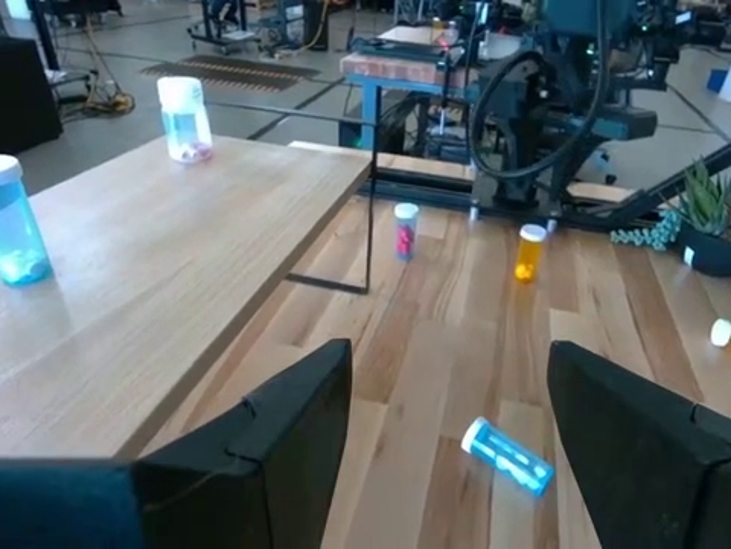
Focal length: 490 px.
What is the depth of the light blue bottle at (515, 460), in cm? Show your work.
Real size ≈ 6.3 cm
Edges: (468, 431), (548, 481)
Apparent size = √((548 - 468)² + (481 - 431)²) = 94 px
Depth = focal length · real size / apparent size = 490 · 6.3 / 94 = 32.8 cm
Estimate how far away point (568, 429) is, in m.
0.10
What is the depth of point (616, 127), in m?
0.48
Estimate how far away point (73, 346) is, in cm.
22.0
